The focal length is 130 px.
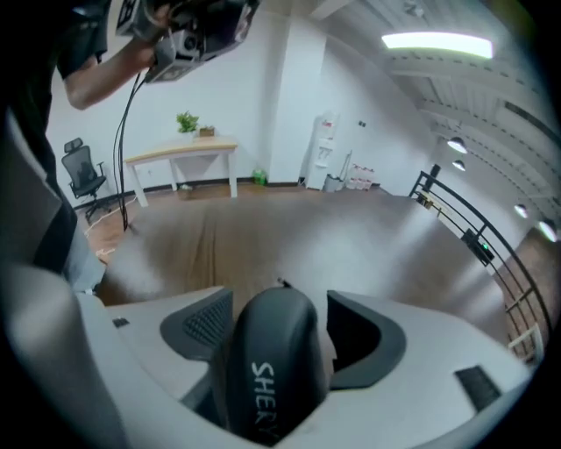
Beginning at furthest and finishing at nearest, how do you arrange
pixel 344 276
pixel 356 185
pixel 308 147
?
1. pixel 356 185
2. pixel 308 147
3. pixel 344 276

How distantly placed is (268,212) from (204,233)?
70.1cm

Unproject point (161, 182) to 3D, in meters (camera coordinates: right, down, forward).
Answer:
(-1.868, -0.631, 1.617)

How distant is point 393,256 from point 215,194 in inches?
92.81

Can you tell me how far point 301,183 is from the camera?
2338 millimetres

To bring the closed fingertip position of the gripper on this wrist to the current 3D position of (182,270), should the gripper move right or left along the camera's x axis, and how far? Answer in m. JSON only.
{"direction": "left", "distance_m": 0.683}

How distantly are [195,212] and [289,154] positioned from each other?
60.75 inches

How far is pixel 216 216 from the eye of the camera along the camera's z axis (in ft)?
4.260

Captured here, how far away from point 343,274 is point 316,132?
2.092 metres

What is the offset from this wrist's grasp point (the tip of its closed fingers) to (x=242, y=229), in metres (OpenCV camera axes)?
(-0.351, 0.006, 1.100)

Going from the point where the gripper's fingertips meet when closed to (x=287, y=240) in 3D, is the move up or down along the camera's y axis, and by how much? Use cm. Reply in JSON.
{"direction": "down", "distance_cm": 10.6}

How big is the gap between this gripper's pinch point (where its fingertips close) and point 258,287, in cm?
79.0

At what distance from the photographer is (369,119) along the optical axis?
6.672ft

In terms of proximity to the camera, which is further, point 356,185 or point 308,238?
point 356,185

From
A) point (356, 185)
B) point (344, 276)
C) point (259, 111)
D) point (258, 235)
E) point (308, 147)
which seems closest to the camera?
point (344, 276)

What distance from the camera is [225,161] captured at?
181.7cm

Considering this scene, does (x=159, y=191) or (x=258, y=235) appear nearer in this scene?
(x=258, y=235)

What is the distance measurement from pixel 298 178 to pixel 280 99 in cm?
122.6

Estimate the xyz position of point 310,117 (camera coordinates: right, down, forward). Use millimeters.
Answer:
(442, -1561, 1620)

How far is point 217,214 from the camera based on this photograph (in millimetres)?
1327

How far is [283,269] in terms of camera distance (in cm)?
93.2

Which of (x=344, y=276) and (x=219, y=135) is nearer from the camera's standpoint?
(x=344, y=276)

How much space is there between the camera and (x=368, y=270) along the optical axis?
100.2cm

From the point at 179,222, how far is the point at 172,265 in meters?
0.532

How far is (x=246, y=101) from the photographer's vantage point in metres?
1.439

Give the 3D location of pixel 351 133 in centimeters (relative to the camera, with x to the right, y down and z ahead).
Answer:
(139.2, -176.8, 214.8)

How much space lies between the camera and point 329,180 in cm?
215.1
